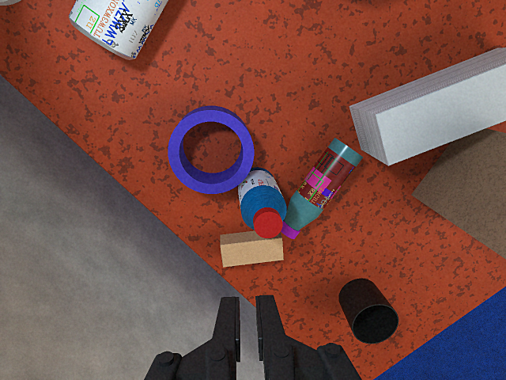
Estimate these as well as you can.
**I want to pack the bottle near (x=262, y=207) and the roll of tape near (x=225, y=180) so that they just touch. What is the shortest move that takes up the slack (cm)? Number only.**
0.5

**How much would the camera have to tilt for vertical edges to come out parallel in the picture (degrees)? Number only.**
70

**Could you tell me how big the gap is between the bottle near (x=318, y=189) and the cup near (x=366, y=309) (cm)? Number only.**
12.9

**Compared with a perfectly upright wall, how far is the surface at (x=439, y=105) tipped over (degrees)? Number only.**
90

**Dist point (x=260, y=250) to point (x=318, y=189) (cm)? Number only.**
11.6

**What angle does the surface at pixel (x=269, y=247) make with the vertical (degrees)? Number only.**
90

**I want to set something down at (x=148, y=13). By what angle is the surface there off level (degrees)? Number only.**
59

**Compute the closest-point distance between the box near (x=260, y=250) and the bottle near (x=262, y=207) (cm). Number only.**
4.1

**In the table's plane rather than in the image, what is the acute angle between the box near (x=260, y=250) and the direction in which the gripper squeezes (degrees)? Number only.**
3

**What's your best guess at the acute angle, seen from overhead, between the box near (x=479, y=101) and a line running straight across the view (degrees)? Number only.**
21

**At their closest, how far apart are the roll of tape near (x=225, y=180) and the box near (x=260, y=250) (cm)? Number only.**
7.9

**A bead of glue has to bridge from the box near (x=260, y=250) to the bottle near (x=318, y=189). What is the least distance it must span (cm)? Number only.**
0.7

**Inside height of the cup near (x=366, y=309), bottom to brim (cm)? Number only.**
6.1

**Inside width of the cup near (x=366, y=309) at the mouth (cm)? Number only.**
6.4

